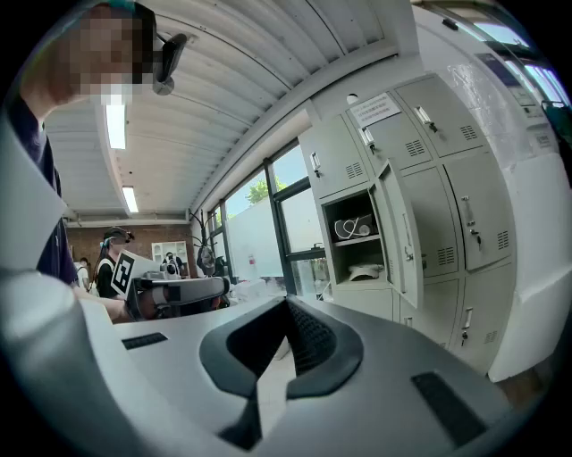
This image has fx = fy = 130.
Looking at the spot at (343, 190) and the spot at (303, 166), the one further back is the spot at (303, 166).
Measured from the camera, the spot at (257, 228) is 7.1 feet away.
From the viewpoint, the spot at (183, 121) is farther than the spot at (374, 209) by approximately 2.3 feet.
